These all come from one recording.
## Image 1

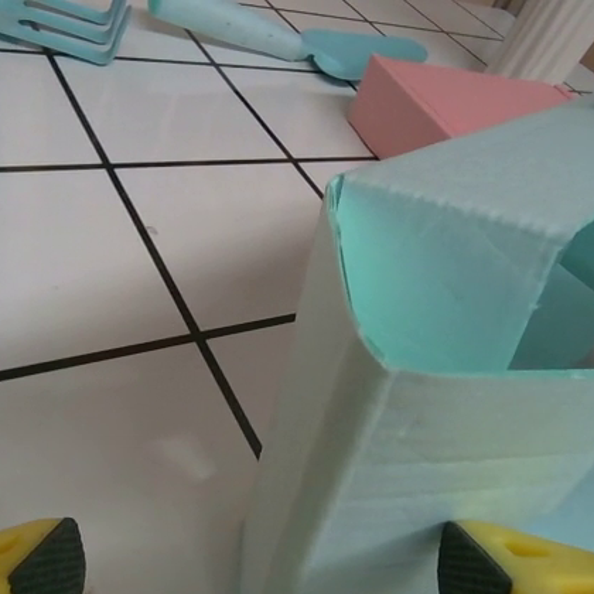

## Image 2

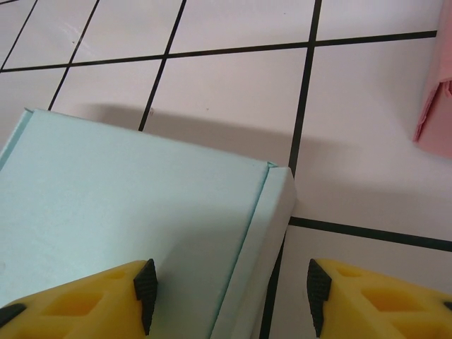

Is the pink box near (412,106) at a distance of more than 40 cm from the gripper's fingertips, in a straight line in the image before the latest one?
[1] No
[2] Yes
1
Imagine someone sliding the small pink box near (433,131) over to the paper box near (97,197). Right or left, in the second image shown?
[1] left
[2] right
1
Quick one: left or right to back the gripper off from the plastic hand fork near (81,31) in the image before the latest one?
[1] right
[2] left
1
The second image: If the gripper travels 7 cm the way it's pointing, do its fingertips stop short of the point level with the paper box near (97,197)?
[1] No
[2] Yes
1
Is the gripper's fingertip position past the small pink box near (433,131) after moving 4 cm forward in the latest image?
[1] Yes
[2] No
1
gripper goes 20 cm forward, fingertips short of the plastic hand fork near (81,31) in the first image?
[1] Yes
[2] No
1
